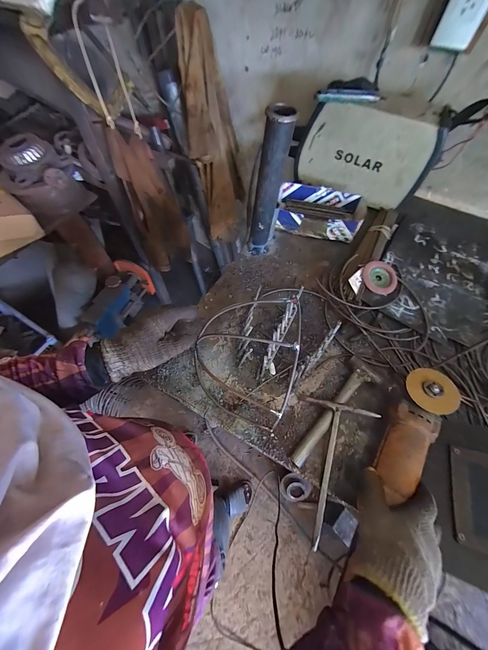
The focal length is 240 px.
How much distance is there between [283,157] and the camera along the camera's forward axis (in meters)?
0.44

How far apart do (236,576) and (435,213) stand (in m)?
1.53

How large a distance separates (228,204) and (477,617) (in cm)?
191.8

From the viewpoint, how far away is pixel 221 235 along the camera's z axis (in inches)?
46.02

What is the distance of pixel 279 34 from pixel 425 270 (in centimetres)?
77.7

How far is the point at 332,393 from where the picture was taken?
47.7 cm

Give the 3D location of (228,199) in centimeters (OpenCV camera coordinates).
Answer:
(-6.6, -55.2, 105.1)

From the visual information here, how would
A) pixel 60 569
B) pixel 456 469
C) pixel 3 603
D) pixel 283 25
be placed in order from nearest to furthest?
pixel 3 603, pixel 60 569, pixel 456 469, pixel 283 25

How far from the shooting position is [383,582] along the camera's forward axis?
24.9 cm

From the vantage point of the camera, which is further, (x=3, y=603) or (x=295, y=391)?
(x=295, y=391)

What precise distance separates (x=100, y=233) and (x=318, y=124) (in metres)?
1.12

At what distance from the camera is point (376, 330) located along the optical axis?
1.710ft

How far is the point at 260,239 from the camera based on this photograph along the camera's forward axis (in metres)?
0.61

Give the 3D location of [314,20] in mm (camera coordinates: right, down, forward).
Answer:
(190, -824, 649)

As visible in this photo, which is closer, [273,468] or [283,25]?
[283,25]

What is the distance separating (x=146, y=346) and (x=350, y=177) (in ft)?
2.31

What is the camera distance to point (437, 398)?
0.38m

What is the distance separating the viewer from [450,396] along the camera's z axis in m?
0.38

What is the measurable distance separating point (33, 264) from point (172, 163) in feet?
3.02

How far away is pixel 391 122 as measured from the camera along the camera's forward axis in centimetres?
56.5

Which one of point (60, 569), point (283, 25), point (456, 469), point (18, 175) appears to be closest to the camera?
point (60, 569)

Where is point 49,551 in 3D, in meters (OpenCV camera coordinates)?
(-0.114, 0.133, 0.141)
